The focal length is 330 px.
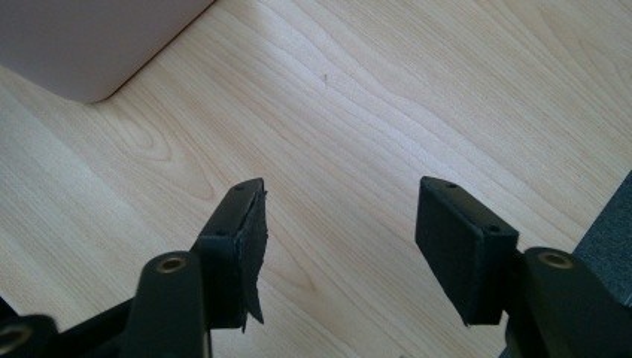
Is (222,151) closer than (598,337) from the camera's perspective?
No

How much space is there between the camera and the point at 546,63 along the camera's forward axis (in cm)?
21.2

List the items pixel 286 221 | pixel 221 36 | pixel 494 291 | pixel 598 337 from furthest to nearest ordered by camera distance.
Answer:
pixel 221 36
pixel 286 221
pixel 494 291
pixel 598 337

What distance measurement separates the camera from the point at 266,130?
7.88 inches

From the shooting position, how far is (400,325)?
0.594ft

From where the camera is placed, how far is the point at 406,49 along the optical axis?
212 mm

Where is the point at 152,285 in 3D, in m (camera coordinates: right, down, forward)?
(-0.031, 0.020, 0.061)

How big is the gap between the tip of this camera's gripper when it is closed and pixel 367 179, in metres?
0.087

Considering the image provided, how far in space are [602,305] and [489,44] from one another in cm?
20.5

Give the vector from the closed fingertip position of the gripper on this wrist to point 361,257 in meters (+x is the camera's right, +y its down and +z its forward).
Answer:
(0.018, 0.039, 0.075)

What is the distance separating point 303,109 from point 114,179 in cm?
12.2

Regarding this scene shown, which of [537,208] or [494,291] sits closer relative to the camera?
[494,291]

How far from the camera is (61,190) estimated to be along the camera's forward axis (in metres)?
0.191

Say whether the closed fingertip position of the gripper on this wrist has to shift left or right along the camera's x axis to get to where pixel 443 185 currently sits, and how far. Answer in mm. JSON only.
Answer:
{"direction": "right", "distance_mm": 28}

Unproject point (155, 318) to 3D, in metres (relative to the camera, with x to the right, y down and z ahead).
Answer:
(-0.026, 0.023, 0.053)

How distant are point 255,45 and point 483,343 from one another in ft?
0.738

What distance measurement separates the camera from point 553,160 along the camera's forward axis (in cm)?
20.0

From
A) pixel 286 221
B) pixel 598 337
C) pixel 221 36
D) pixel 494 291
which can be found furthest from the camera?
pixel 221 36

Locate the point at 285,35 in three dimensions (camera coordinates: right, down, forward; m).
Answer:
(-0.020, -0.094, 0.212)

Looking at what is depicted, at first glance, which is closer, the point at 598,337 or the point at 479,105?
the point at 598,337

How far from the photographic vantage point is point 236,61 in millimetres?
208

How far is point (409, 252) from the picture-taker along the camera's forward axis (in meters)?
0.188

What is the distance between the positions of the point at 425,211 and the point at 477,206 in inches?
0.68

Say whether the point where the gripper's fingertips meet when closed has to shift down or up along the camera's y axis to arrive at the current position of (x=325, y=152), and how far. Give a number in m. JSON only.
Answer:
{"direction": "up", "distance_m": 0.022}

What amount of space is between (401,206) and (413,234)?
18mm

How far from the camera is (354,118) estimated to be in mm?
203
